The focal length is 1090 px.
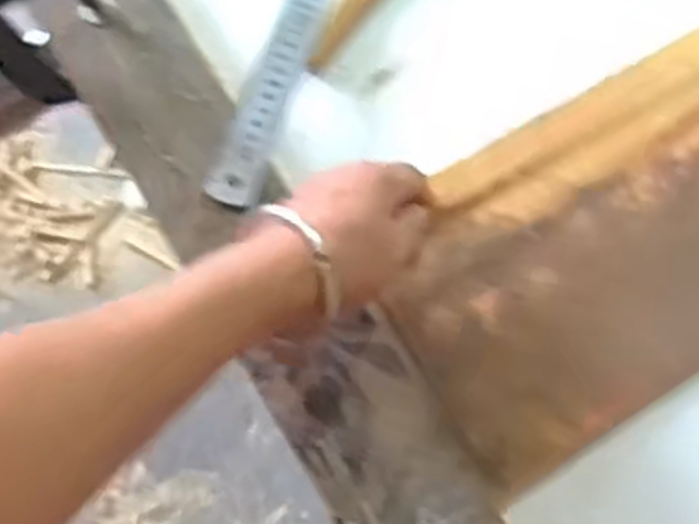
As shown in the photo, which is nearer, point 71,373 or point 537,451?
point 71,373

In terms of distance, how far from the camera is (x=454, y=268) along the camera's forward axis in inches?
26.86

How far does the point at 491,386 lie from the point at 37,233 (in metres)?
1.05

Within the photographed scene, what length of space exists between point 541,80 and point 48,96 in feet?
1.14

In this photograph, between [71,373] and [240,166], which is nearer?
[71,373]

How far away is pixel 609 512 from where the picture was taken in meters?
0.64

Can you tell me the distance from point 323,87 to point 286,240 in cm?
24.5

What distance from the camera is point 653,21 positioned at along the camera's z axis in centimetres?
76.4

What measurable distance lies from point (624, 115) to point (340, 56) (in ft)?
0.64

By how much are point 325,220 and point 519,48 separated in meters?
0.29

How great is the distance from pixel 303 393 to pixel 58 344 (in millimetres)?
243

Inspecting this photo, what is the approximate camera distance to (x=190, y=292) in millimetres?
460

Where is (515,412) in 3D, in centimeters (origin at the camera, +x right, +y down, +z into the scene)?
(9.9, 8.9, 64.5)

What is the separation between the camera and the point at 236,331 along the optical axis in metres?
0.49

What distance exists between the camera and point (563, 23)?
2.508 feet

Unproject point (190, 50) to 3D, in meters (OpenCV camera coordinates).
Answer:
(-0.099, -0.135, 0.713)

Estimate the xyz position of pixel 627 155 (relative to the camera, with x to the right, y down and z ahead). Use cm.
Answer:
(17.7, -6.8, 67.8)

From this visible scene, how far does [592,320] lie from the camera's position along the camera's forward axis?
0.66 m

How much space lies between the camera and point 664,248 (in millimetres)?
670

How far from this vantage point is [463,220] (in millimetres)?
681

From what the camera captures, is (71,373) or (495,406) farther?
(495,406)
